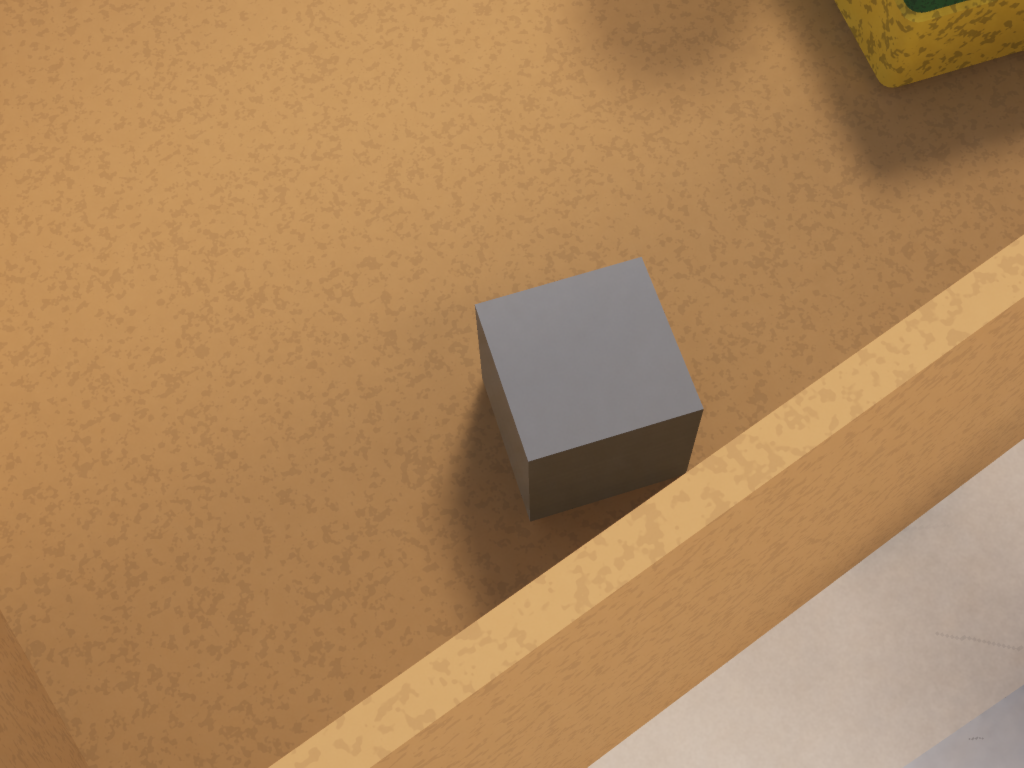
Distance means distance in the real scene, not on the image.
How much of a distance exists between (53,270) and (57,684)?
90 mm

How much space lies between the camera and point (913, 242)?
0.284m

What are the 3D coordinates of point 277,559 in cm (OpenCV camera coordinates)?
(-4.6, 3.4, 25.7)

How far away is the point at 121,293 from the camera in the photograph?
11.13 inches

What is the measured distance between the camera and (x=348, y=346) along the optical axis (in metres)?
0.276

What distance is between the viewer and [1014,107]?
0.297 meters

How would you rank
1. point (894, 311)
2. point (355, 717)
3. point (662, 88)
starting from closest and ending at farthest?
point (355, 717), point (894, 311), point (662, 88)

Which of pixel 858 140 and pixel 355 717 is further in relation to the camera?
pixel 858 140

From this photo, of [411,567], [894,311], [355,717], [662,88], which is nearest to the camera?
[355,717]

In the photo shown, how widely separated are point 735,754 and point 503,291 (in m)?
0.105

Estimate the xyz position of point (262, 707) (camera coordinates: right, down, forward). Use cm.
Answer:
(-4.6, 6.0, 24.5)

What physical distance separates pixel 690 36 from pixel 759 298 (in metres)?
0.070

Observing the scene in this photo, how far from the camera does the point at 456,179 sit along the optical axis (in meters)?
0.293

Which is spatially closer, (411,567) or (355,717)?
(355,717)

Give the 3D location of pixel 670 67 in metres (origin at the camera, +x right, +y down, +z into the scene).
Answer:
(0.036, -0.073, 0.304)

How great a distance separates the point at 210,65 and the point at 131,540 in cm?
11.5

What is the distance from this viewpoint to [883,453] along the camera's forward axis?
0.171m

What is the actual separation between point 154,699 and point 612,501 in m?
0.095

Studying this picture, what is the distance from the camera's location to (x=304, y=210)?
0.290 meters

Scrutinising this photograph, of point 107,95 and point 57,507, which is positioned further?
point 107,95

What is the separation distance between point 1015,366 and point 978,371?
0.064 ft

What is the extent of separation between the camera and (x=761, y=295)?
0.279m

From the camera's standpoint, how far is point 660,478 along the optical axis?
26.0cm
